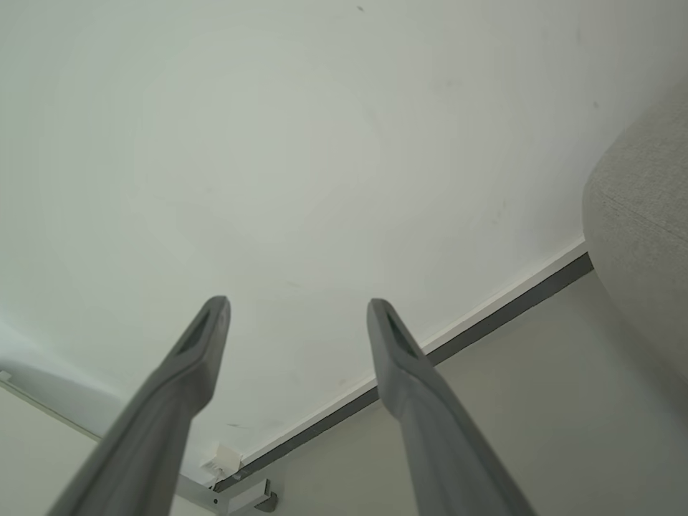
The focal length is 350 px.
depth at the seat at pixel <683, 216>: 26.6 cm
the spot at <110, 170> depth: 59.0 cm
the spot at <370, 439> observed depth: 78.2 cm
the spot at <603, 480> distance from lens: 45.5 cm
